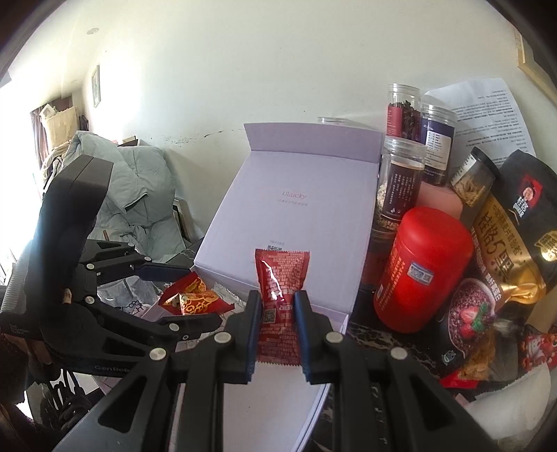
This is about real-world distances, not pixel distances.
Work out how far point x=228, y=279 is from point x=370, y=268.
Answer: 20.1 cm
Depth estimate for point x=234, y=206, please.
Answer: 31.4 cm
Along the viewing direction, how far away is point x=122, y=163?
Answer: 61.2 cm
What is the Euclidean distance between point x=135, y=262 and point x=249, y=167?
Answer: 24.6 cm
